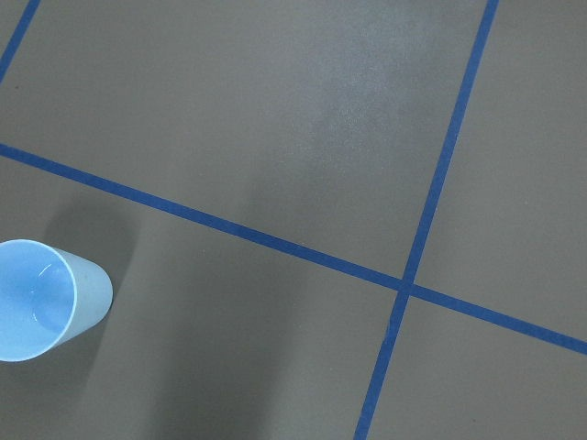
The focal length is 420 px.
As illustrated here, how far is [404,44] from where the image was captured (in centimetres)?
38.9

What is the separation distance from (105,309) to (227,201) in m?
0.130

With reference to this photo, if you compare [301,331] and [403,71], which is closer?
[301,331]

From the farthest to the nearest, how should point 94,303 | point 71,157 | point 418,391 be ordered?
point 71,157 → point 418,391 → point 94,303

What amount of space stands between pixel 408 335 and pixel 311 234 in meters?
0.117

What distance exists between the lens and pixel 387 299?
35.6cm

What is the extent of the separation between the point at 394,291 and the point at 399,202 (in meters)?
0.077

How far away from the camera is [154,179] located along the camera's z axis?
1.204ft

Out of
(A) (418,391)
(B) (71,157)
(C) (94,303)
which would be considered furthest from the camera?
(B) (71,157)

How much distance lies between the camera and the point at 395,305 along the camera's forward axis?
1.166 ft

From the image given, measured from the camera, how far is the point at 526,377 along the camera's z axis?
0.349 metres

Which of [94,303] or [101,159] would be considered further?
[101,159]

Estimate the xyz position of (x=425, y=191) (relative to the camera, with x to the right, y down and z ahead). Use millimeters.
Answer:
(115, -24, 370)

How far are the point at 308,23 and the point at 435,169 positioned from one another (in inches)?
6.96

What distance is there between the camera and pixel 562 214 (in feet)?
1.211

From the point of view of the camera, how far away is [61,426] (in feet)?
1.106

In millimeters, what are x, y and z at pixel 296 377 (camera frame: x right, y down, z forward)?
(3, 130, 346)

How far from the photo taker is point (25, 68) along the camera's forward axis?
1.245 ft

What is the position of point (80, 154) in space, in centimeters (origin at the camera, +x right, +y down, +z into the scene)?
(-18.6, -5.6, 36.9)

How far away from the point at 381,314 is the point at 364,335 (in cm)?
2.2

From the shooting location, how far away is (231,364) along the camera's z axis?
346 millimetres

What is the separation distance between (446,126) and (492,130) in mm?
42

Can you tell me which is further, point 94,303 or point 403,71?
point 403,71
